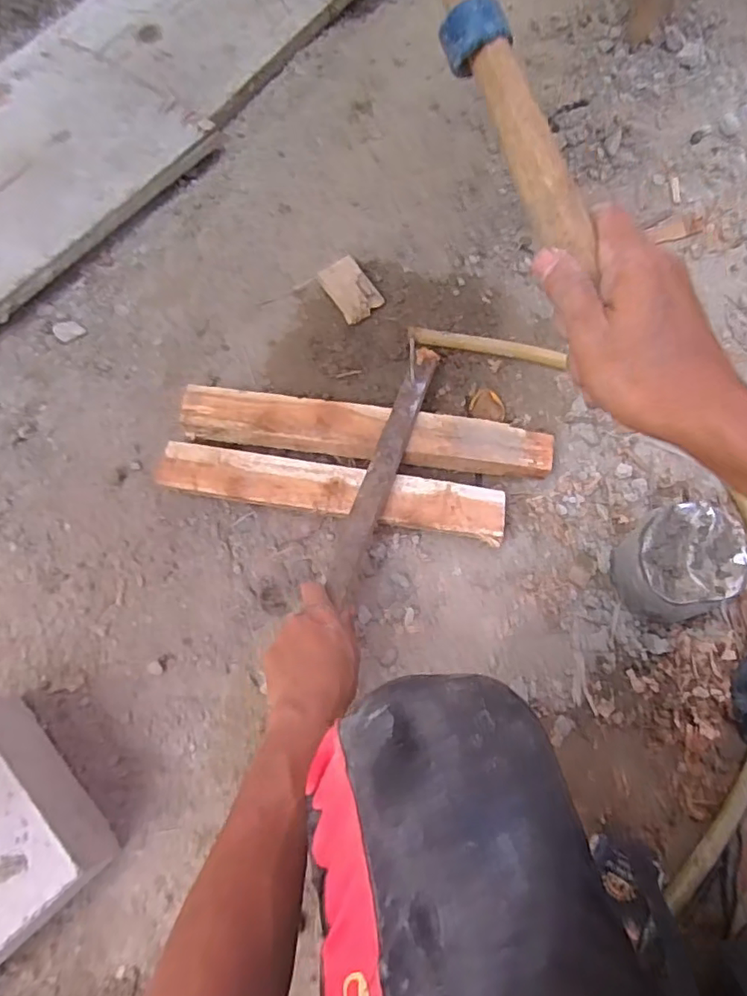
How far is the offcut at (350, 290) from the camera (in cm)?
81.4
